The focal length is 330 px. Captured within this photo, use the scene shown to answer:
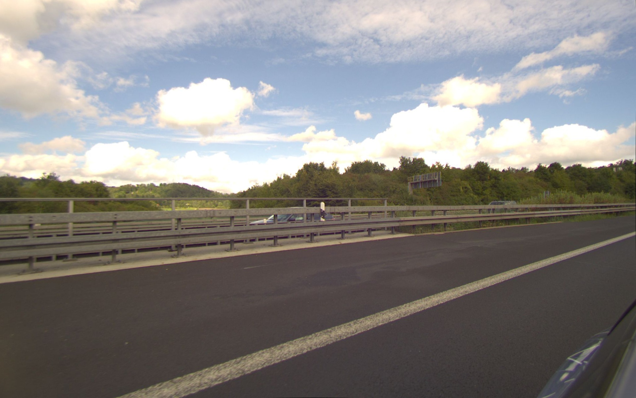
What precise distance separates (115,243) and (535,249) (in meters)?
10.5

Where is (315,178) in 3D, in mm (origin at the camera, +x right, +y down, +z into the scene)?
(136, -1647, 34817)

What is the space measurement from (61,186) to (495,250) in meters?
84.3

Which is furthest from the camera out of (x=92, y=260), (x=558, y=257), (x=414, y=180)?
(x=414, y=180)

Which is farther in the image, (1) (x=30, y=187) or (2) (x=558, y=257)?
(1) (x=30, y=187)

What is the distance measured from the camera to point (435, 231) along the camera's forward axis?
43.7ft

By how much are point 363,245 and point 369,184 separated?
198 ft

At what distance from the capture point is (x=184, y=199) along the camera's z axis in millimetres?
8748

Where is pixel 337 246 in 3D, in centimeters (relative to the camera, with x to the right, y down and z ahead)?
(67, 141, 945)

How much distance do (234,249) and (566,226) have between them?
1717cm

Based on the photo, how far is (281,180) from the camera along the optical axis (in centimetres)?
7670

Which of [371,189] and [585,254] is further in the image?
[371,189]

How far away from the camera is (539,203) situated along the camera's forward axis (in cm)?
2407

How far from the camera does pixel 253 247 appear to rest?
347 inches

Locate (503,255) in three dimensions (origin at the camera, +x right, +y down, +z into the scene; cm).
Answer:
(469, 144, 814)

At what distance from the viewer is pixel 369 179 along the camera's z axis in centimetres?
7307

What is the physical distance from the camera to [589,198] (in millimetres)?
26532

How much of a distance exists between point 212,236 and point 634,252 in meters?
11.1

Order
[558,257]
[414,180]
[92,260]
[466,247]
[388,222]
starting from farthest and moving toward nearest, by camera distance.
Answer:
[414,180] > [388,222] > [466,247] > [558,257] > [92,260]

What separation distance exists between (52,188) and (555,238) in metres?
84.7

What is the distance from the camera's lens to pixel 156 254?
7757 millimetres

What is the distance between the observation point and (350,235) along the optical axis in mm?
11607

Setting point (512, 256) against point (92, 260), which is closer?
point (92, 260)
